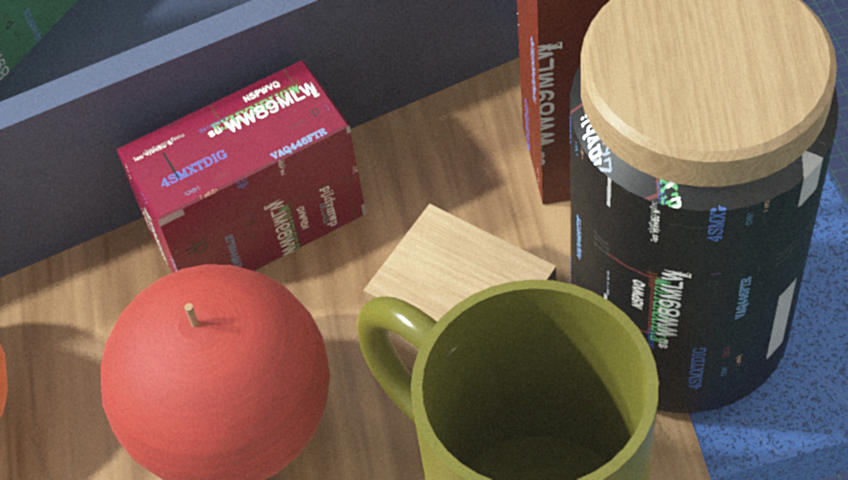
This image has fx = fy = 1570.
How much distance separates the camera from the jar at (701, 181)? (Unit: metres) Return JSON. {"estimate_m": 0.41}
From this vantage point, how far off is the box at (247, 175)? (Unit: metres) Return JSON. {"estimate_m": 0.53}
Pixel (2, 86) is how far from the camera? (Unit: metres) Return JSON. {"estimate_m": 0.63}
How far does the camera sit from pixel (607, 435)? (Unit: metres) Return JSON. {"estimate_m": 0.50}
Work out how far pixel (227, 244) is from the camera's viewpoint. (Unit: metres) Return JSON. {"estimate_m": 0.55}
depth of the mug at (520, 383)
(Unit: metres) Return JSON. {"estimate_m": 0.49}
Give me the depth of pixel (842, 70). (Unit: metres) Return JSON. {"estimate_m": 1.67}
So how far is the jar at (701, 181) from the box at (247, 175)? (Unit: metres) Return JSON. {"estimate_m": 0.17}
